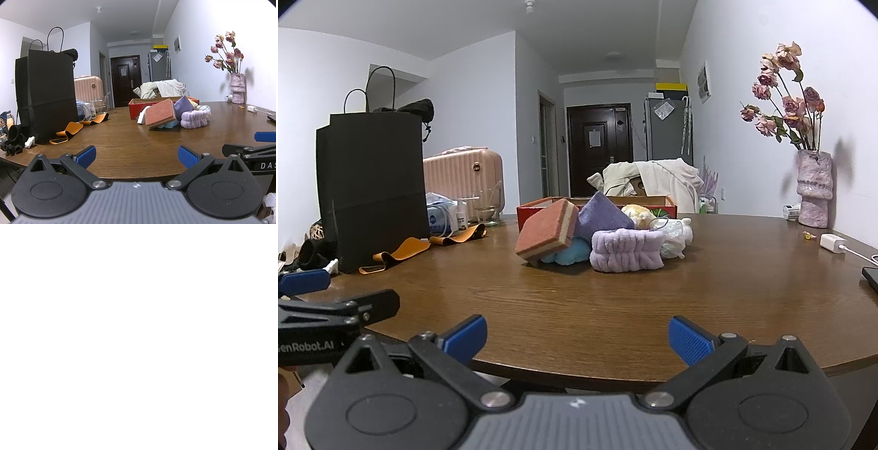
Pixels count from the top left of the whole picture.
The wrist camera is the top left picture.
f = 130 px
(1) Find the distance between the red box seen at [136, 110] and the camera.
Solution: 0.569 meters
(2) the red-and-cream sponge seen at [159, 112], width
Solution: 0.103 meters
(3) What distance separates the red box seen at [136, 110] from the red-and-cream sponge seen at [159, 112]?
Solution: 0.177 meters
